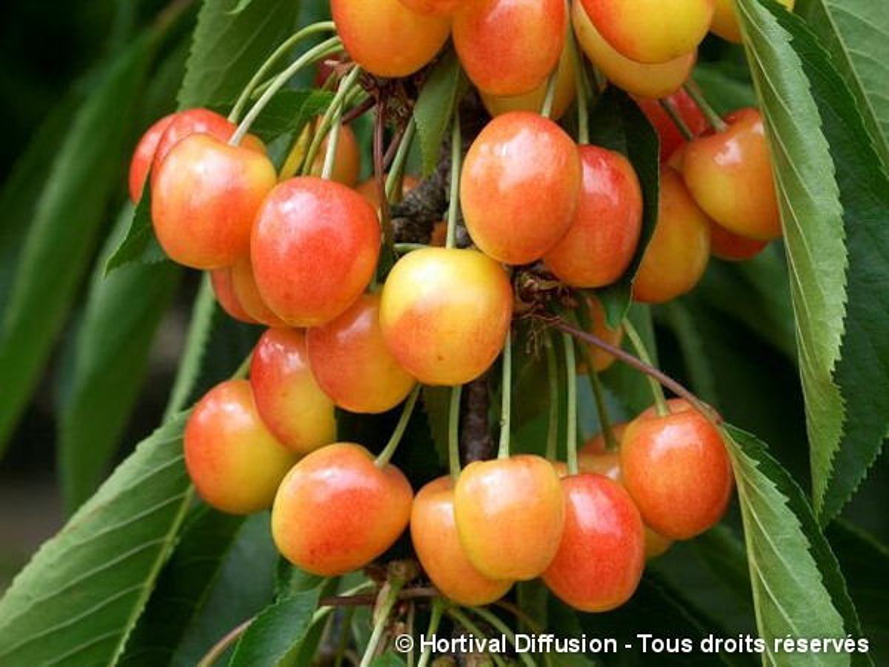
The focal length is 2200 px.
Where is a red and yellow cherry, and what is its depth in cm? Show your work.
Pixel: (519, 187)
Edges: (508, 263), (531, 113)
Span in pixels = √((531 − 508)² + (263 − 113)²) = 152 px
True span ≈ 2.2 cm
Distance = focal length × true span ÷ span in pixels = 2200 × 2.2 ÷ 152 = 31.8 cm
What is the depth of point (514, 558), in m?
0.317
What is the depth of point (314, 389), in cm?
34.3
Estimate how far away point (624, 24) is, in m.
0.314
